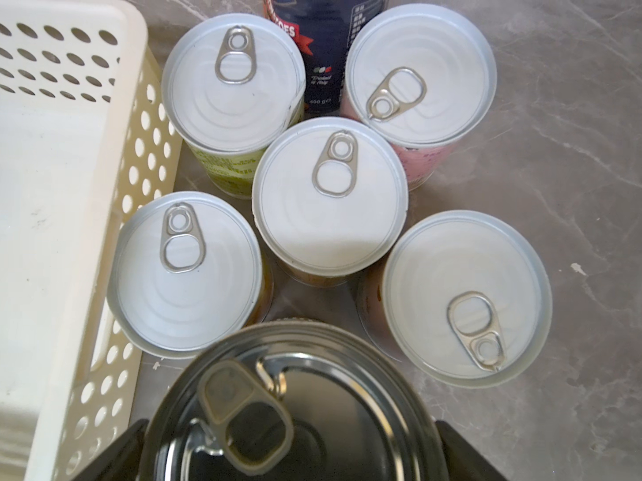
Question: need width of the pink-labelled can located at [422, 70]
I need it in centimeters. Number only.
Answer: 7.3

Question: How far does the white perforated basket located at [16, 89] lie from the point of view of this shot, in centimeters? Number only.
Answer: 20.8

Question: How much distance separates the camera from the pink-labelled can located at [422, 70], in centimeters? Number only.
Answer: 15.2

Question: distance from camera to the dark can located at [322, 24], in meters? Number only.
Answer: 0.151

